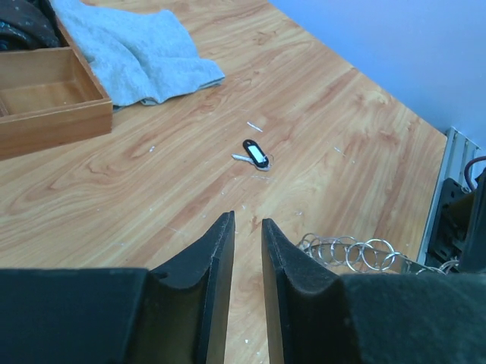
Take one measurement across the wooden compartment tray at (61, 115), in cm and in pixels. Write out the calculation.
True span ≈ 10.2 cm
Edges: (36, 50), (59, 144)
Span in pixels = √((59 − 36)² + (144 − 50)²) = 97 px
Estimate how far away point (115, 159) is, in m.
0.324
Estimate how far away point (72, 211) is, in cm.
27.8
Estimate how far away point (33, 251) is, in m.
0.249
